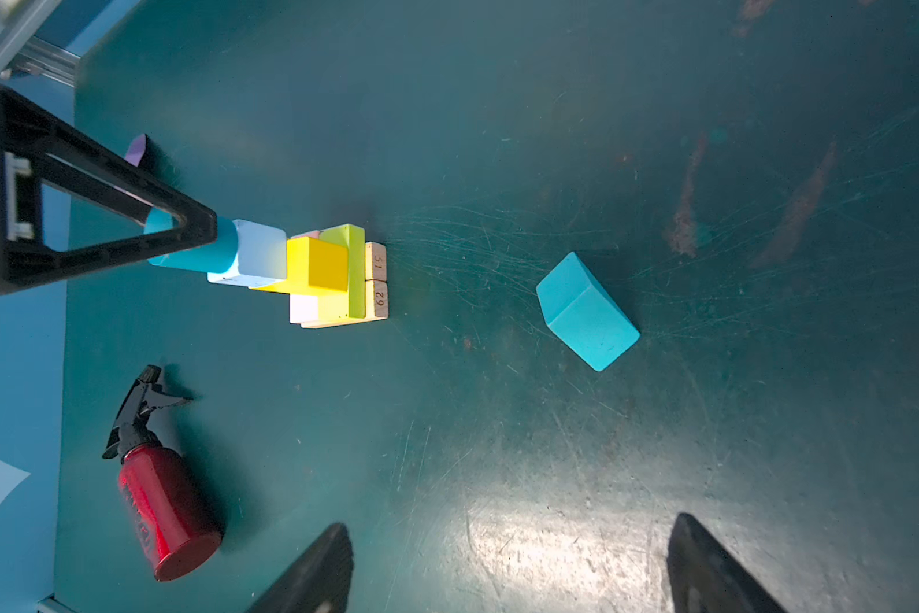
<question>Check whether the pale-blue cube lies right of the TCP. Reply YES or NO.</question>
<answer>YES</answer>
<question>if the hand moves 8 inches straight ahead, does it still fall short of the pale-blue cube
Reply YES or NO.</question>
<answer>NO</answer>
